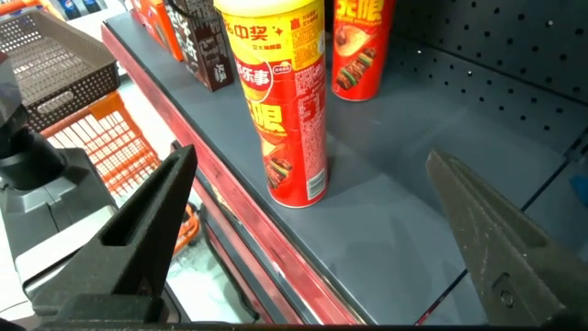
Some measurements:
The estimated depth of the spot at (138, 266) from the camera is 7.5 centimeters.
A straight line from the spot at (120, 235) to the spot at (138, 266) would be 1.1 centimeters long.
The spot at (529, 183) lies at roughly 31.4 centimeters from the camera.
